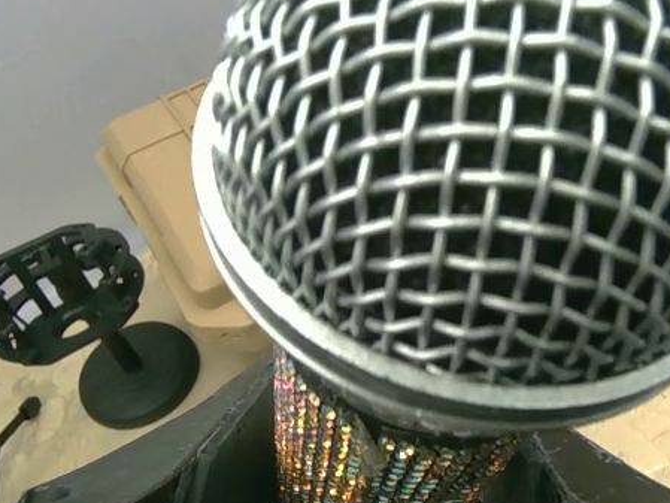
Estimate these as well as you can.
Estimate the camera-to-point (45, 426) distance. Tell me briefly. Its depth is about 24.2 inches.
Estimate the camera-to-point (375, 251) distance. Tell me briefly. Its depth is about 2.3 inches.
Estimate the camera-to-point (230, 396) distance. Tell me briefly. Its depth is about 4.6 inches.
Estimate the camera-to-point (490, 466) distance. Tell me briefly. Its depth is about 3.6 inches.
